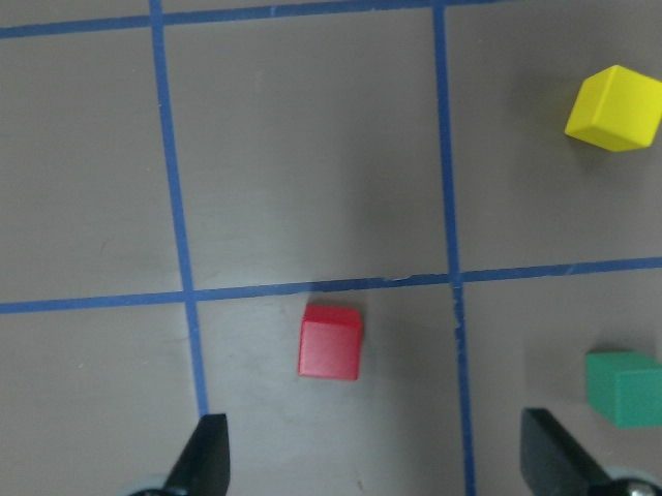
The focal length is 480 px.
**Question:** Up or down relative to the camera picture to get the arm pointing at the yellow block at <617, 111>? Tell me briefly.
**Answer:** Up.

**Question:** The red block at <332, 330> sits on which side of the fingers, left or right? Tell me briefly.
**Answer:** Left, no doubt.

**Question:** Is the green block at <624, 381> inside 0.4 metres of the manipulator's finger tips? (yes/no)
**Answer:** Yes

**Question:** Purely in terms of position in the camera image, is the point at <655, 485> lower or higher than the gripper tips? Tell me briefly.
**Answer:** The point at <655, 485> is lower in the camera image.

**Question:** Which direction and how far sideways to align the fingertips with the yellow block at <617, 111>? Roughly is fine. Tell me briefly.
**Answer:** 0.20 metres to the right.

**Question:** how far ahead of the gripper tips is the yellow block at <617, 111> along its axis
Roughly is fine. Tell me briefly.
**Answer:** 0.22 metres or so.

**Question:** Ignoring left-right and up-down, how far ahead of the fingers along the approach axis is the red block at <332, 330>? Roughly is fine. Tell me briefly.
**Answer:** About 0.22 metres.

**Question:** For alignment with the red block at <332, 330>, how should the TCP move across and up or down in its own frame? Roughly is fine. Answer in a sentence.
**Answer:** Move 0.02 metres to the left and 0.03 metres down.

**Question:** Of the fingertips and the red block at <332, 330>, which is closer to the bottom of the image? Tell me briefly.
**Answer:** The fingertips are nearer the bottom of the image than the red block at <332, 330>.

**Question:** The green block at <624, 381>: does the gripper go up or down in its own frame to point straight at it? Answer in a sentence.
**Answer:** It's down in the gripper's frame.

